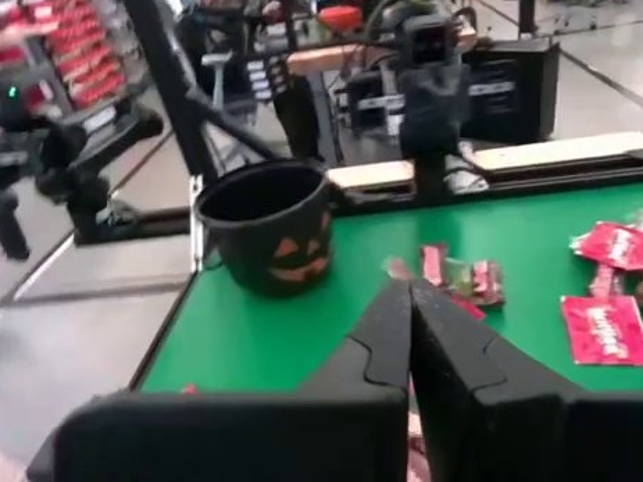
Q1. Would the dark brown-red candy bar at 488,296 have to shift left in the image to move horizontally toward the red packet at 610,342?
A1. no

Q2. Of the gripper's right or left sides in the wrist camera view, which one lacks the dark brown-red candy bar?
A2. left

